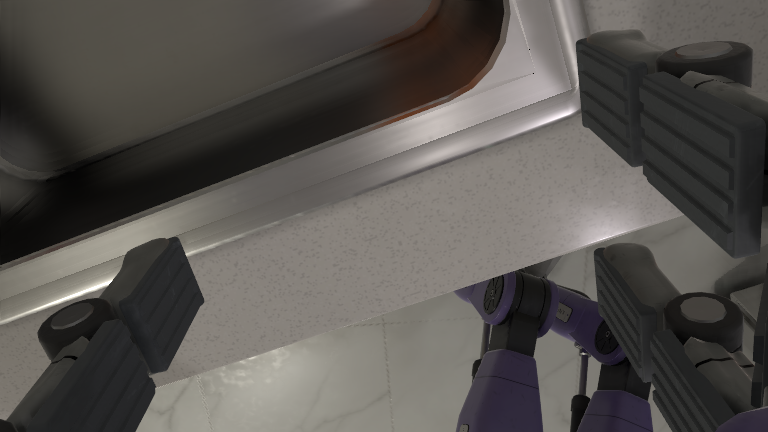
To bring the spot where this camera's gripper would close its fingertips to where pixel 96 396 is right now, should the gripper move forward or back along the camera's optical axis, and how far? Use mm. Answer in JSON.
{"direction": "back", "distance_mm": 34}

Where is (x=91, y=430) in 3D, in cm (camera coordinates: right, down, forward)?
(-5.2, 3.8, 10.8)

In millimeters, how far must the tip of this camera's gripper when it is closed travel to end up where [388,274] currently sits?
268

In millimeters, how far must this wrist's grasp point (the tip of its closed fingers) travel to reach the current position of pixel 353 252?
260

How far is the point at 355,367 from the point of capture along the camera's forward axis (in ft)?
5.20

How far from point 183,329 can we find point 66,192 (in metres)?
0.42

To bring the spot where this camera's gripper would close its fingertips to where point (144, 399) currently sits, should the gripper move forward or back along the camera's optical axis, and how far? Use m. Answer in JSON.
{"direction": "back", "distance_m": 0.020}

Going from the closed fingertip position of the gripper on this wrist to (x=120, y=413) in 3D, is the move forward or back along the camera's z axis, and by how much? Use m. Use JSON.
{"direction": "back", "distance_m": 0.029}

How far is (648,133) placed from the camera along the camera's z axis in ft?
0.35

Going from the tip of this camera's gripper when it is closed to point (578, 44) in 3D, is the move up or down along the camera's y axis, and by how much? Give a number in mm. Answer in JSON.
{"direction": "up", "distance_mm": 46}

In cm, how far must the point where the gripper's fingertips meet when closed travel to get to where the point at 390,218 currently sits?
24.9

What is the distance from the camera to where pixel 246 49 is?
516mm

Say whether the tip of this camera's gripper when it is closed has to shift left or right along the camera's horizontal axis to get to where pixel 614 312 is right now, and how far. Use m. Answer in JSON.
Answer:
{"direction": "right", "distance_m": 0.057}

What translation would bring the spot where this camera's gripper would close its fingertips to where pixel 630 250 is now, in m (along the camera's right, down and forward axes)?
(0.061, 0.000, 0.005)

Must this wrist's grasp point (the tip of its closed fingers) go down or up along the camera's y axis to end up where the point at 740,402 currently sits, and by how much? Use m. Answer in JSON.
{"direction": "down", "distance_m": 0.024}

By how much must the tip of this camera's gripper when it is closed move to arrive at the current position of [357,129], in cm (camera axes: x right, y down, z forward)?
(-1.6, -6.1, 22.4)

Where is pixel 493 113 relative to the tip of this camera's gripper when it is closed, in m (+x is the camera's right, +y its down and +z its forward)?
(0.065, -0.069, 0.217)

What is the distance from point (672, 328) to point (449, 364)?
4.935 ft

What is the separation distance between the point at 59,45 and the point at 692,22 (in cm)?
47.7

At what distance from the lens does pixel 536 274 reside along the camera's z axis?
1412 millimetres
